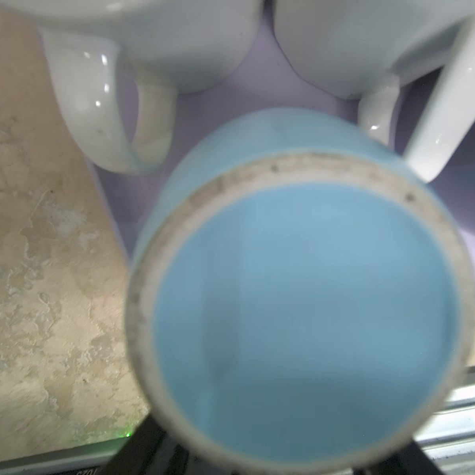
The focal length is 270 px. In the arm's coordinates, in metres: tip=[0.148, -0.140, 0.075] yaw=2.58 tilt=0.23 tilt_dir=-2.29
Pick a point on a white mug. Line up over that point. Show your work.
White mug: at (180, 42)
Going straight down, the gripper lands at: (268, 292)
Gap right in the picture ≈ -0.025 m
Gap up in the picture ≈ 0.102 m
Picture right, in the arm's axes = (cos(yaw), sin(yaw)) = (cos(2.58), sin(2.58)) = (-0.846, 0.533)
Picture up, in the arm's axes = (-sin(yaw), cos(yaw)) = (-0.533, -0.846)
Move = gap right × picture right + gap up × picture up = -0.025 × (-0.846, 0.533) + 0.102 × (-0.533, -0.846) = (-0.033, -0.100) m
Target = tip + move = (0.148, -0.140) + (-0.033, -0.100) = (0.115, -0.240) m
Length of the move = √((-0.033)² + (-0.100)²) = 0.105 m
Lined up before moving (within 0.02 m)? 0.105 ≥ 0.02, so no
